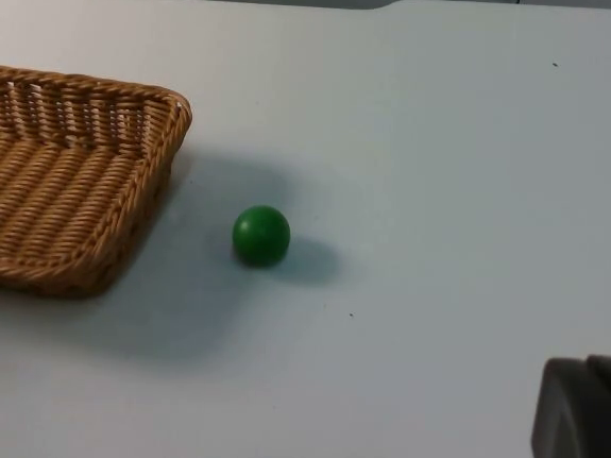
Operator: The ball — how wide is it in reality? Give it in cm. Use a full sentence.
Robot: For the ball, the width is 4.3 centimeters.
